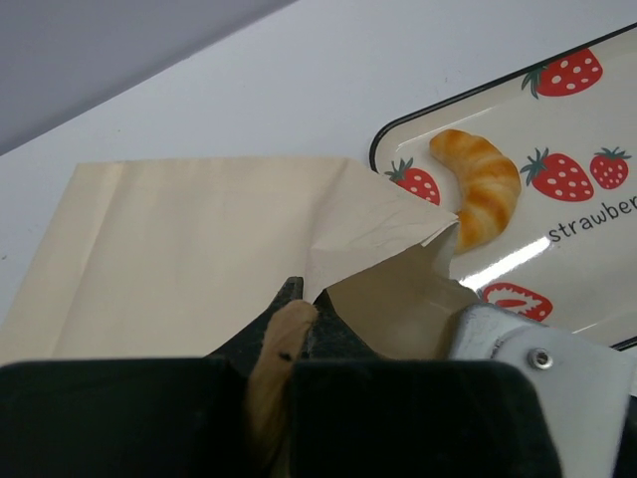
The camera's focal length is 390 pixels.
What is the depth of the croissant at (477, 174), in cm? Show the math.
Actual span ≈ 9.7 cm
Edge pixels: (467, 134), (493, 237)
Span in the image = √((493 − 467)² + (237 − 134)²) = 106 px
Distance = focal length × actual span ÷ span in the image = 390 × 9.7 ÷ 106 = 35.7 cm
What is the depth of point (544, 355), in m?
0.099
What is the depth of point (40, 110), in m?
0.448
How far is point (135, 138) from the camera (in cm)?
44.3
